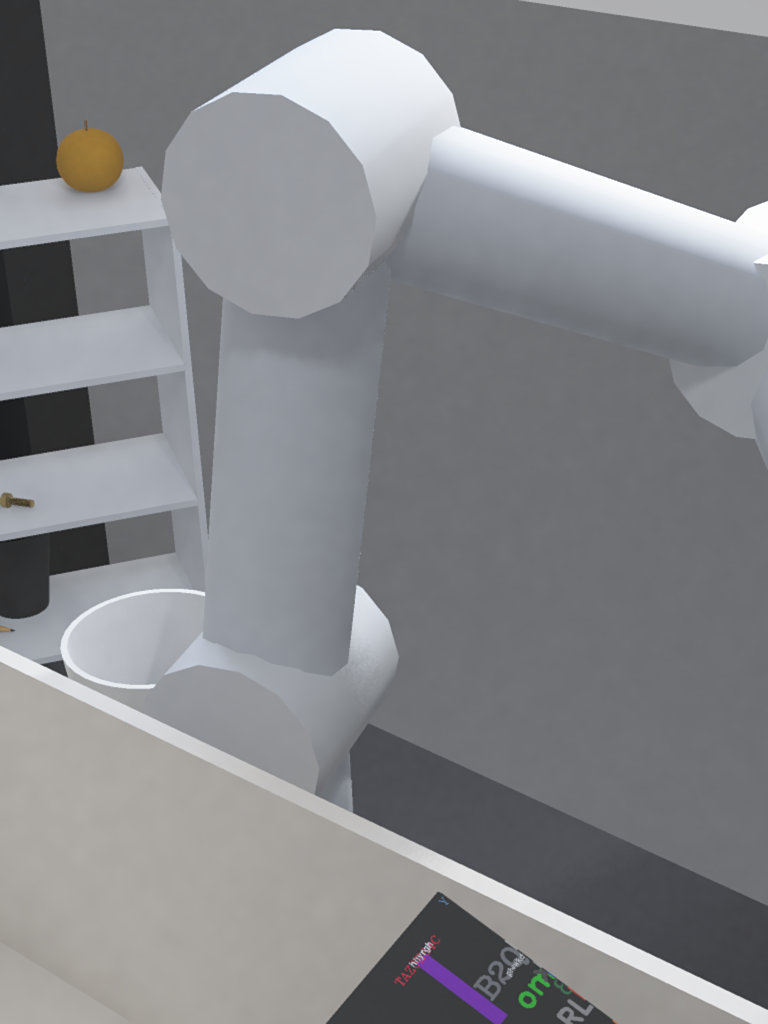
Operator: For this image, determine the depth of pixel [82, 598]. [m] Reply in plain English.
Robot: The z-distance from the camera to pixel [82, 598] is 2.02 m.
Operator: Depth of pixel [288, 962] from the viewer (m)? Reply in plain English.
Robot: Relative to the camera, pixel [288, 962] sits at a depth of 0.72 m.
Operator: How far does the camera sit from pixel [669, 72] (m)? Reply in plain English.
Robot: The camera sees pixel [669, 72] at a depth of 4.93 m.
Operator: For pixel [599, 804] and pixel [204, 348], which is farther from the camera? Reply in plain English.
Robot: Of the pair pixel [599, 804] and pixel [204, 348], the one farther out is pixel [204, 348].
Operator: Compare pixel [189, 276] with pixel [596, 864]: which one is closer to the camera? Reply in plain English.
Robot: Between pixel [596, 864] and pixel [189, 276], the nearer to the camera turns out to be pixel [596, 864].
Operator: distance from pixel [204, 348] to pixel [596, 864] (m)? Reply in plain English.
Robot: Between pixel [204, 348] and pixel [596, 864], the distance is 2.57 m.
Operator: Quick check: how far is pixel [599, 804] from pixel [669, 72] (m)? Reply in plain English.
Robot: In the real scene, pixel [599, 804] and pixel [669, 72] are separated by 3.19 m, point to point.
